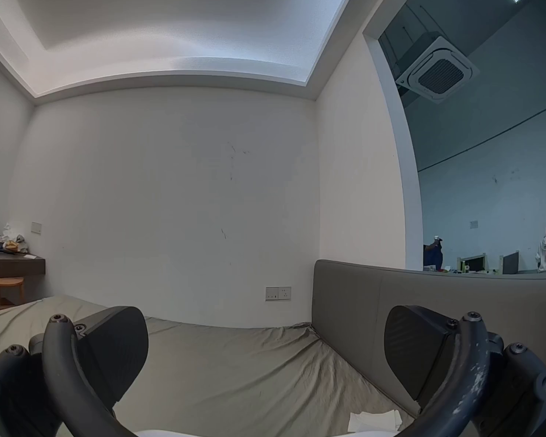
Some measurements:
* **the point at (242, 290) depth estimate:** 4 ft
* **nearer the camera, the point at (392, 118) or the point at (148, 293):** The point at (392, 118)
* **the point at (272, 214) / the point at (148, 293) distance:** 3 ft
